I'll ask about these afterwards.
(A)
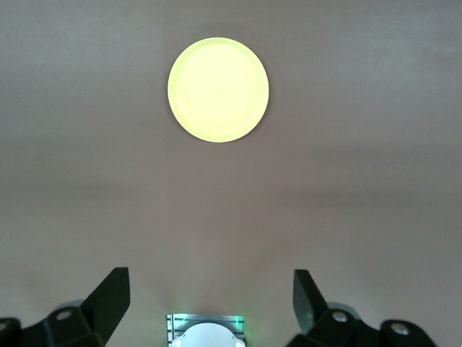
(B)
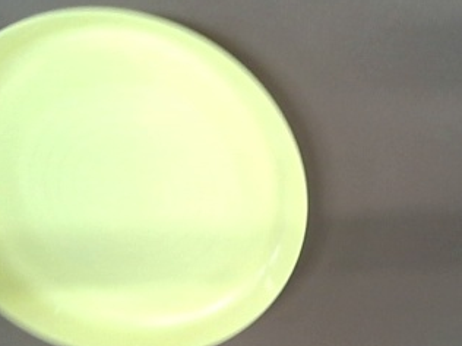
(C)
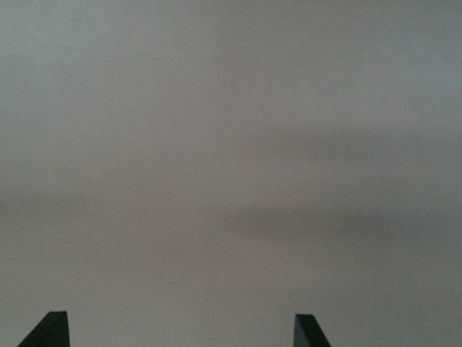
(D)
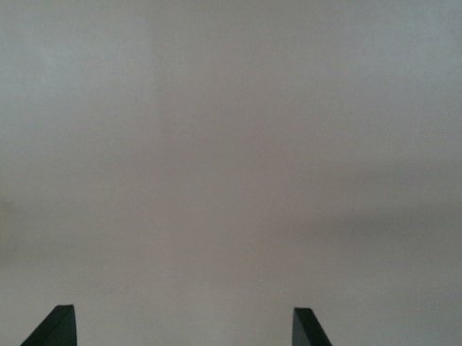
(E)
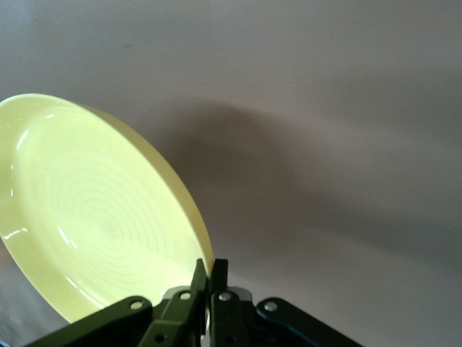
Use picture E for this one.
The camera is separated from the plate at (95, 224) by 19.3 centimetres.
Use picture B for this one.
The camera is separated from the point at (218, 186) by 29.4 centimetres.
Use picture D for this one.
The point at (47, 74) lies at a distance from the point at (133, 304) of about 42.2 centimetres.
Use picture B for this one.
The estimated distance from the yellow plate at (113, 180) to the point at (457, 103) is 17.7 centimetres.
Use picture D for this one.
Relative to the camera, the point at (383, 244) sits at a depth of 63.6 centimetres.
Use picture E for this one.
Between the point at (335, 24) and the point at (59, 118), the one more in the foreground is the point at (59, 118).
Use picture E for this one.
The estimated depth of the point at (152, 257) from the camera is 18.0 centimetres.
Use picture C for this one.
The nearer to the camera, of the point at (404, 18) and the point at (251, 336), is the point at (404, 18).
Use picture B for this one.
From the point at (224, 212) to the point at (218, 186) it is 1.5 centimetres.
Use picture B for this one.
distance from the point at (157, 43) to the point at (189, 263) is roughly 11.5 centimetres
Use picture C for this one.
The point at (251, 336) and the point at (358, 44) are 37.3 centimetres apart.
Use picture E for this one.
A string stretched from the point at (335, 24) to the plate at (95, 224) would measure 21.4 centimetres.
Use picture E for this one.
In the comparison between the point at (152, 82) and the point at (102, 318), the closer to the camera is the point at (102, 318).
